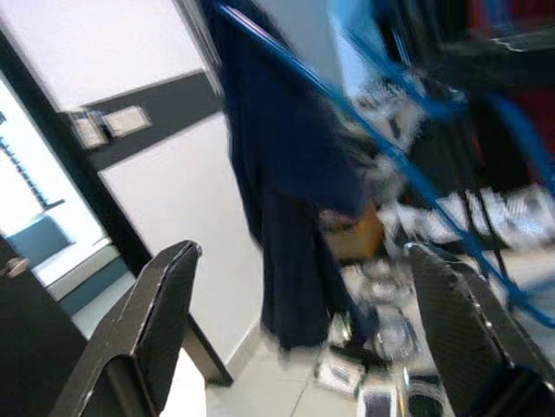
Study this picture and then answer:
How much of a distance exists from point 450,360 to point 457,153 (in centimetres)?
83.8

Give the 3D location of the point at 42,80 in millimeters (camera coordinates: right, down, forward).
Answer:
(-668, -353, 968)

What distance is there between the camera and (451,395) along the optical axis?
3.29 inches

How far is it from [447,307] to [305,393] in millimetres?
1084

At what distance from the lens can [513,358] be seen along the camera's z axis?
0.065 meters

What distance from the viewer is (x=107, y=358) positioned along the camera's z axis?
0.067 metres

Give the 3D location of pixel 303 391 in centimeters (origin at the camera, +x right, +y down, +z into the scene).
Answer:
(6.5, 55.1, 103.8)

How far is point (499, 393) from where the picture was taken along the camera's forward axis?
6.8 cm

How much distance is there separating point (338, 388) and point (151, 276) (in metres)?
1.043

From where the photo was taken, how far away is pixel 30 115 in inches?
38.36

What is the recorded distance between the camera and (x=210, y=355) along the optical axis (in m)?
1.111

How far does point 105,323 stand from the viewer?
0.075 metres

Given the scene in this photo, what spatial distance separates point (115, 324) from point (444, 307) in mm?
77

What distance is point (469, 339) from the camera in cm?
7.6

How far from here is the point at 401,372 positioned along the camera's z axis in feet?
3.197

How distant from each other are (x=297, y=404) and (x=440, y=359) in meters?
1.069

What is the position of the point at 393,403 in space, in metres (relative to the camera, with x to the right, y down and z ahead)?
(0.285, 0.500, 0.882)

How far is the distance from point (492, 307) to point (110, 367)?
0.260ft
